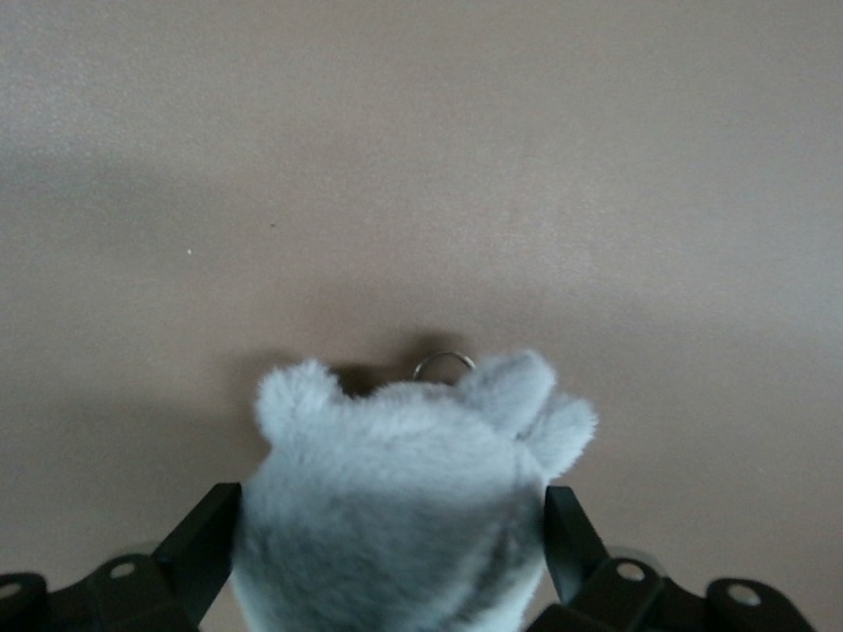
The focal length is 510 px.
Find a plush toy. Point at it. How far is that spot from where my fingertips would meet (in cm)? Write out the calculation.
Where the fingertips would meet: at (393, 514), depth ≈ 16.4 cm
Plush toy: at (390, 514), depth ≈ 12.4 cm
Ahead = object depth - fingertip depth = 12.4 - 16.4 = -4.0 cm
Right of the fingertips ≈ 0.2 cm
Down from the fingertips ≈ -1.5 cm
Straight-line distance = sqrt(ahead^2 + right^2 + down^2) = sqrt((-4.0)^2 + 0.2^2 + (-1.5)^2) = 4.3 cm
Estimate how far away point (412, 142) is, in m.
0.158
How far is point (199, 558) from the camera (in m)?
0.125
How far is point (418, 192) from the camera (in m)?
0.161
